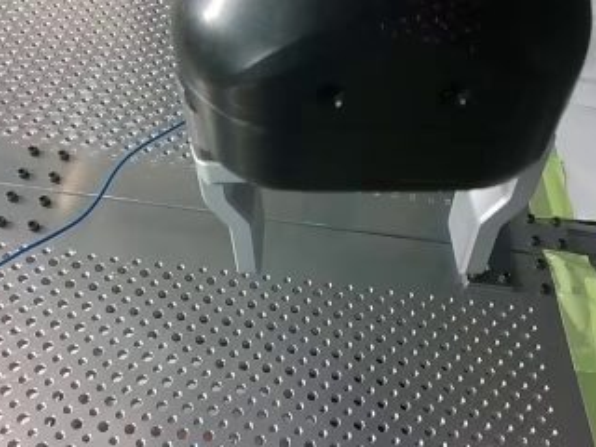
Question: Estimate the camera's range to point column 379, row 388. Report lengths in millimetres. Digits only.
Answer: 483

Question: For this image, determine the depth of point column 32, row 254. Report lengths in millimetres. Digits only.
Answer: 523

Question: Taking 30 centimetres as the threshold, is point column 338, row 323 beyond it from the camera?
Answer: Yes

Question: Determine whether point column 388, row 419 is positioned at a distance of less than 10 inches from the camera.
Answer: No

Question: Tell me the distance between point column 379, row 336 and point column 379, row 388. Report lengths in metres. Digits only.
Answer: 0.050

